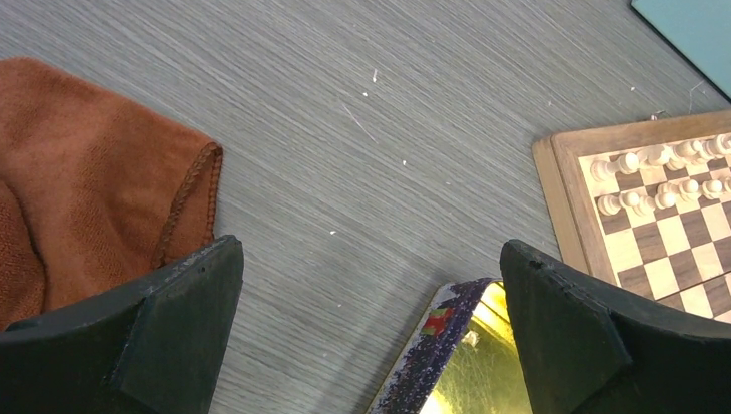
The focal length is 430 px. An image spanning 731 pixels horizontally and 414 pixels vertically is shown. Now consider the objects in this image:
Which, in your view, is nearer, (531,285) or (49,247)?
(531,285)

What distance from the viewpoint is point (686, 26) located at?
412mm

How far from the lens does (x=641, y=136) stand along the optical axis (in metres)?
0.359

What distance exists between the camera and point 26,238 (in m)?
0.184

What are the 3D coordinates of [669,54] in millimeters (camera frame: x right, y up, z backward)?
(319, 160, -437)

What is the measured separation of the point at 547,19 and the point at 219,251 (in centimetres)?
37.5

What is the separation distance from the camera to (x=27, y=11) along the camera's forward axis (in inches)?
9.51

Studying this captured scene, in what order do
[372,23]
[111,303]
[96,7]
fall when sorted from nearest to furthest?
[111,303] < [96,7] < [372,23]

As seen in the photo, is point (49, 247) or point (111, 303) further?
point (49, 247)

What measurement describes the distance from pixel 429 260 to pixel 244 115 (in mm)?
153

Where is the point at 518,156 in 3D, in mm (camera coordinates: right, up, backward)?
(122, 40, -340)

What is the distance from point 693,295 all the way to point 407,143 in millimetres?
266

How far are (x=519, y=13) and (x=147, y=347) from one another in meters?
0.390

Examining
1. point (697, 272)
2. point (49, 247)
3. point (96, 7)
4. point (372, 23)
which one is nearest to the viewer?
point (49, 247)

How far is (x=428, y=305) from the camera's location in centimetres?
28.6

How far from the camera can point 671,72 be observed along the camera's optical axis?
1.418 feet

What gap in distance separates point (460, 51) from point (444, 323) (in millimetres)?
213

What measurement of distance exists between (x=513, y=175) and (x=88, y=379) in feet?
1.021

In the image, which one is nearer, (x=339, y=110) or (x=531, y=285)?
(x=531, y=285)

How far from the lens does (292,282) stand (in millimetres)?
262

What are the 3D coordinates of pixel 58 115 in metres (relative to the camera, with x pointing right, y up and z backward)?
(-0.148, 0.044, -0.210)

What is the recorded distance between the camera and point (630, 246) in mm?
328

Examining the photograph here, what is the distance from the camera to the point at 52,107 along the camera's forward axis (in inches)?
8.26
